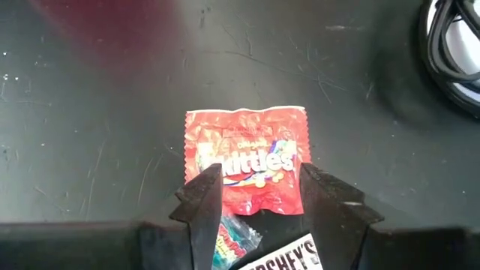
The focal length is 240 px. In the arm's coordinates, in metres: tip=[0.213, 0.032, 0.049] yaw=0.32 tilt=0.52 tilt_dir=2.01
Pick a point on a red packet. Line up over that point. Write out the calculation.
Red packet: pixel (247, 158)
Spot straight below the gripper: (261, 173)
Gap right in the picture ≈ -0.008 m
Gap up in the picture ≈ 0.010 m
Picture right, in the arm's axes = (cos(yaw), sin(yaw)) = (cos(0.32), sin(0.32)) = (0.949, 0.315)
Picture up, in the arm's axes = (-sin(yaw), cos(yaw)) = (-0.315, 0.949)
Move = gap right · picture right + gap up · picture up = -0.008 · (0.949, 0.315) + 0.010 · (-0.315, 0.949) = (-0.011, 0.007) m
Target = tip + move = (0.213, 0.032) + (-0.011, 0.007) = (0.202, 0.039) m
Distance to move = √((-0.011)² + 0.007²) = 0.013 m
Lined up before the move (within 0.02 m)? 0.013 < 0.02, so yes
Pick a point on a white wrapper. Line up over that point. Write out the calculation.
White wrapper: pixel (289, 257)
Spot straight below the gripper: (261, 173)
Gap right in the picture ≈ 0.018 m
Gap up in the picture ≈ -0.053 m
Picture right, in the arm's axes = (cos(yaw), sin(yaw)) = (cos(0.32), sin(0.32)) = (0.949, 0.315)
Picture up, in the arm's axes = (-sin(yaw), cos(yaw)) = (-0.315, 0.949)
Move = gap right · picture right + gap up · picture up = 0.018 · (0.949, 0.315) + (-0.053) · (-0.315, 0.949) = (0.034, -0.045) m
Target = tip + move = (0.213, 0.032) + (0.034, -0.045) = (0.247, -0.013) m
Distance to move = √(0.034² + (-0.045)²) = 0.056 m
Lined up before the move (within 0.02 m)? 0.056 ≥ 0.02, so no
